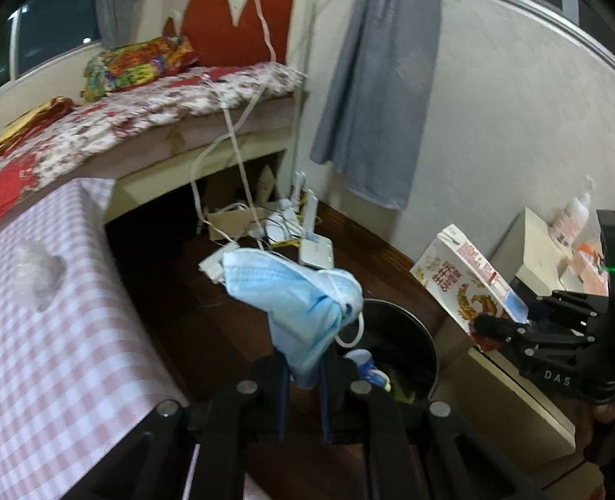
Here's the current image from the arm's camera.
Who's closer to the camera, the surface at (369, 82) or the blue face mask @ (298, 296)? the blue face mask @ (298, 296)
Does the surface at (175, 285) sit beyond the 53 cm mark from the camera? yes
